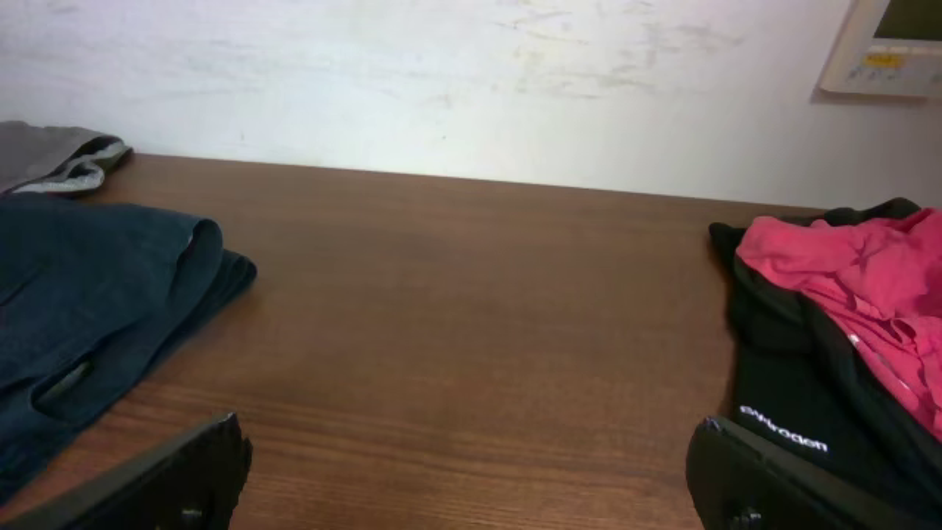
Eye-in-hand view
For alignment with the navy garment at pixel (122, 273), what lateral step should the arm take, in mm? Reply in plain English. In the left-right direction, the navy garment at pixel (122, 273) is displaced from the claw by 263 mm to the left.
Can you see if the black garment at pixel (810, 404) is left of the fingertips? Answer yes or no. No.
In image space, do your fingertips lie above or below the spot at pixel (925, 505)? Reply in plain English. In the photo, the fingertips are above the spot at pixel (925, 505).
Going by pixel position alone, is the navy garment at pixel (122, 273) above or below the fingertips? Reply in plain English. The navy garment at pixel (122, 273) appears above the fingertips in the image.
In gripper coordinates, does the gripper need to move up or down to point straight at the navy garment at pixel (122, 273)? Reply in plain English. For pointing at the navy garment at pixel (122, 273), the required vertical shift in the end effector's frame is down.
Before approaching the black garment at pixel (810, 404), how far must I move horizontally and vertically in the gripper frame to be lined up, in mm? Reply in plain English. The in-plane displacement from the gripper axis to the black garment at pixel (810, 404) amounts to 230 mm to the right and 147 mm down.
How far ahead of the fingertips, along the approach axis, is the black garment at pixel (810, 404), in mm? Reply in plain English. Projected onto the approach axis, the distance from the fingertips to the black garment at pixel (810, 404) comes to 180 mm.
